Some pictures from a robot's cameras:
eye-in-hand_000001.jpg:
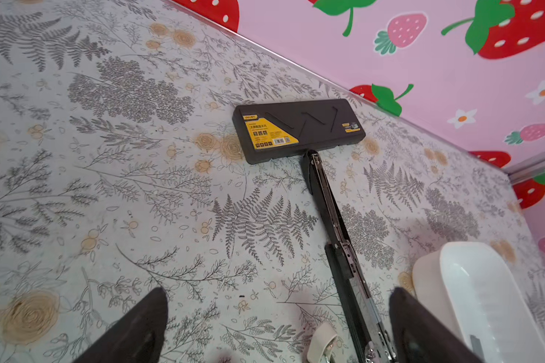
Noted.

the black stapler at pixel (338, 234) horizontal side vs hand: right
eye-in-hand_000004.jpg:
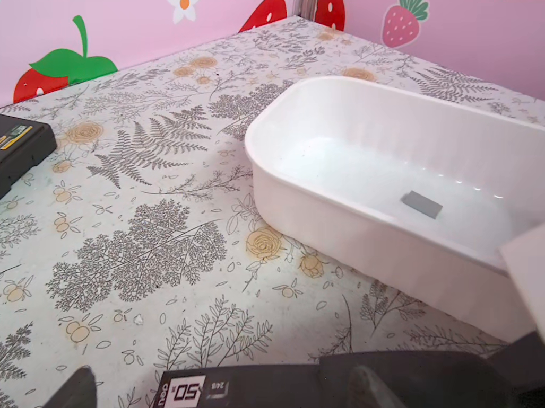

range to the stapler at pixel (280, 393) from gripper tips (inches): 2.9
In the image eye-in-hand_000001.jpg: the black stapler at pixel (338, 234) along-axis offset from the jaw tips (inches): 8.3
